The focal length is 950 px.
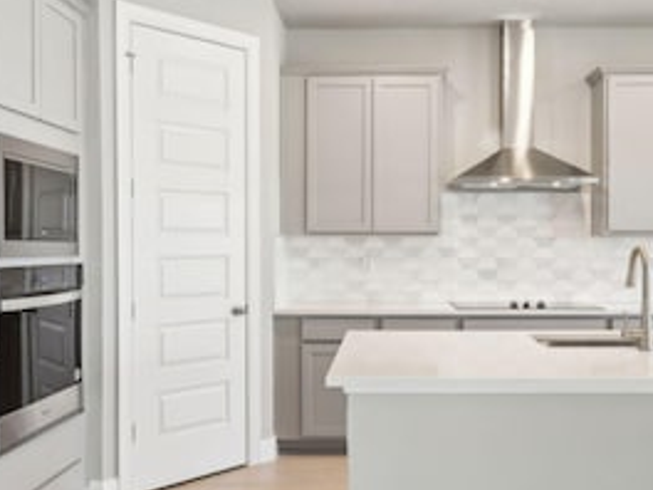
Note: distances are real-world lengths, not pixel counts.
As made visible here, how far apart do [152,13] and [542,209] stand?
2.77 m

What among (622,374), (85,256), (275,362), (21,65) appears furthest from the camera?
(275,362)

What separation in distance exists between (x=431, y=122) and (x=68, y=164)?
91.6 inches

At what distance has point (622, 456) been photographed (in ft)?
9.76

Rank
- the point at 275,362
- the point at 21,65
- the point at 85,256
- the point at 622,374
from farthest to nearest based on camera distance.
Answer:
the point at 275,362 → the point at 85,256 → the point at 21,65 → the point at 622,374

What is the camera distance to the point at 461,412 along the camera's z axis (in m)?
3.00

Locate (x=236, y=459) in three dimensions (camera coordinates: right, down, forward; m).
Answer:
(-0.48, 1.16, 5.17)

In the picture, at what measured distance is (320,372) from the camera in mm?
5511

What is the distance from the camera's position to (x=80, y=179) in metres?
4.47

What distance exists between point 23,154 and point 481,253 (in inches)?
127

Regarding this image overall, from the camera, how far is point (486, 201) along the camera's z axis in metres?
6.11

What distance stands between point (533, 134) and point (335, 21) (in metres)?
1.43

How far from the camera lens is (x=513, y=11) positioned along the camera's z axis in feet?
18.6

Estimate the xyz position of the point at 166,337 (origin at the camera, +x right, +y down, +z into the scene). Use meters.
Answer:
(-0.78, 0.46, 4.74)

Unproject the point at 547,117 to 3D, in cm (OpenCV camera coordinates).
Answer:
(142, -82, 607)

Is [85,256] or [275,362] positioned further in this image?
[275,362]

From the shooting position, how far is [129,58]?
15.1 feet

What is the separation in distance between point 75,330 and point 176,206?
86cm

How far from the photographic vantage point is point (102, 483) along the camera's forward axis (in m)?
4.46

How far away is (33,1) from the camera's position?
12.9 feet

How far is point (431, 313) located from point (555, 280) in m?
1.08

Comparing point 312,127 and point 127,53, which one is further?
point 312,127

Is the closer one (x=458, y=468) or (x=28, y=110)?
(x=458, y=468)
